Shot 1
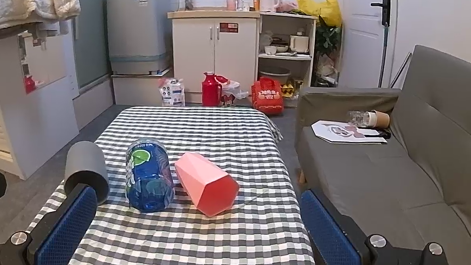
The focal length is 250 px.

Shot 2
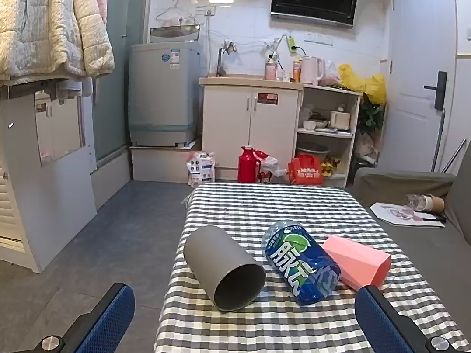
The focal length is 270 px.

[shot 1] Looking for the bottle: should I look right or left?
Left.
